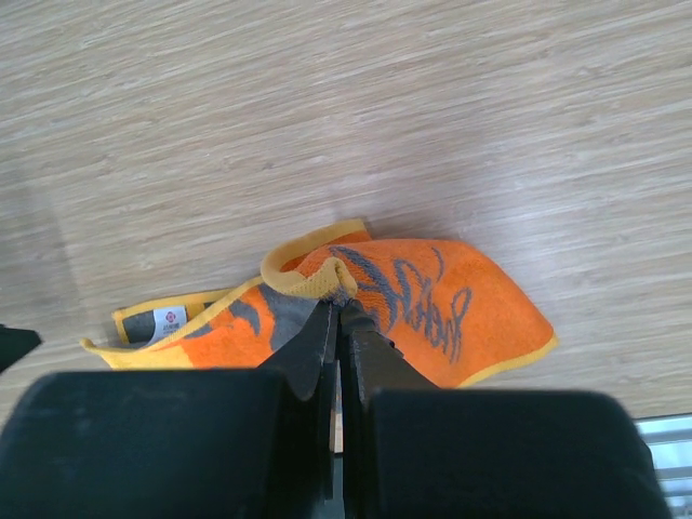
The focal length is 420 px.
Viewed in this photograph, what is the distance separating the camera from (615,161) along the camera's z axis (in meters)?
0.293

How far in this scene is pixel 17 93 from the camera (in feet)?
1.169

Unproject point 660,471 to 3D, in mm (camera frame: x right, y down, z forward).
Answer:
(235, 160, 316)

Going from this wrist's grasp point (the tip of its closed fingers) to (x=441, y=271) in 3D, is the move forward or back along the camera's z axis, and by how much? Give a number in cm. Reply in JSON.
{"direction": "forward", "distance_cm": 14.4}

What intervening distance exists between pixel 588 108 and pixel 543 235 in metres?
0.092

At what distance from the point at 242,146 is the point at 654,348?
344mm

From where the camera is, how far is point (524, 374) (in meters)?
0.323

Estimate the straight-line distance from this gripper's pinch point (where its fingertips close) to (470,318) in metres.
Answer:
0.181

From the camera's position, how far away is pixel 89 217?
1.188ft

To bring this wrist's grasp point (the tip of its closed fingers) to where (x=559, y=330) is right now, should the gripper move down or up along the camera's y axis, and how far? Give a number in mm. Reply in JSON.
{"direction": "down", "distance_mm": 35}

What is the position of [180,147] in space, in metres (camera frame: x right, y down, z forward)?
(-0.136, -0.090, 0.341)

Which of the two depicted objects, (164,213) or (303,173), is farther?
(164,213)

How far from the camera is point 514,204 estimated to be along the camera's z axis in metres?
0.307

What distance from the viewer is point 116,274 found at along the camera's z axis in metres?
0.366

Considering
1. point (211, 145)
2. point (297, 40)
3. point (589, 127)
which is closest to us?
point (589, 127)

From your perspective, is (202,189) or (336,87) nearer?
(336,87)

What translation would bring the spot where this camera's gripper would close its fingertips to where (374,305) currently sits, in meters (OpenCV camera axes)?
(0.018, 0.008, 0.092)

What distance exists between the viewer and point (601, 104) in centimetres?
29.0

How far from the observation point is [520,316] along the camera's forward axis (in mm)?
302

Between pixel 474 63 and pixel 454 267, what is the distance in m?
0.146

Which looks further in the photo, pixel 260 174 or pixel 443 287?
pixel 260 174

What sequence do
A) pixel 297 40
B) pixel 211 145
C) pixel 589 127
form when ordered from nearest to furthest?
1. pixel 589 127
2. pixel 297 40
3. pixel 211 145

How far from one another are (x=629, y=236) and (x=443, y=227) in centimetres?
13.0

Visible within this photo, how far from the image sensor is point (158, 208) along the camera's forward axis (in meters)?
0.351

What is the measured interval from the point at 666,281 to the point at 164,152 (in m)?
0.393

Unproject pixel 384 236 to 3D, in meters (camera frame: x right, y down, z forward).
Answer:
(0.028, -0.017, 0.325)

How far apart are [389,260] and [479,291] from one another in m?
0.080
